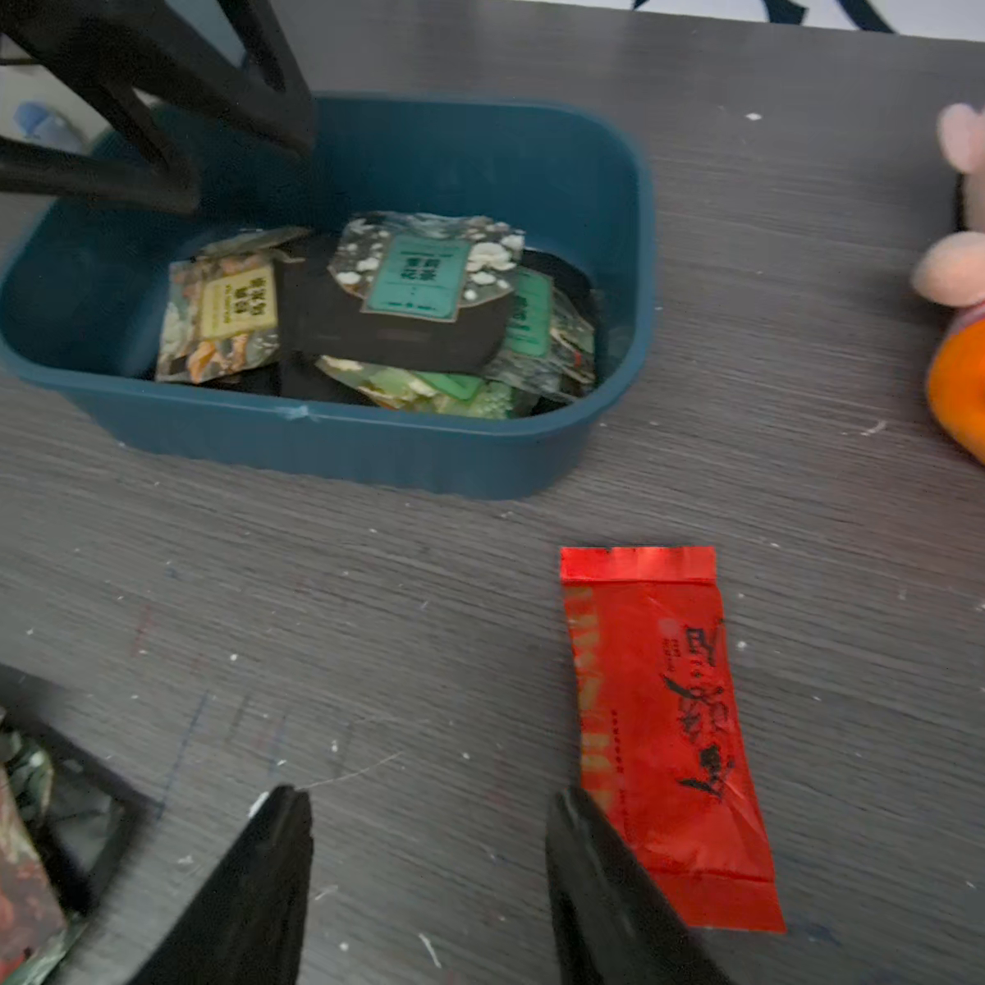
Question: pointing line of jaws within 2 centimeters of the shallow teal-blue plastic storage box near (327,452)
(A) No (B) Yes
Answer: A

Question: which way to nudge the arm for the shiny red sachet, left or right
(A) left (B) right
Answer: B

Question: Report the distance the shallow teal-blue plastic storage box lies ahead of the fingertips along the gripper's heading.
(A) 12.3 centimeters (B) 3.2 centimeters (C) 6.3 centimeters (D) 1.7 centimeters
Answer: A

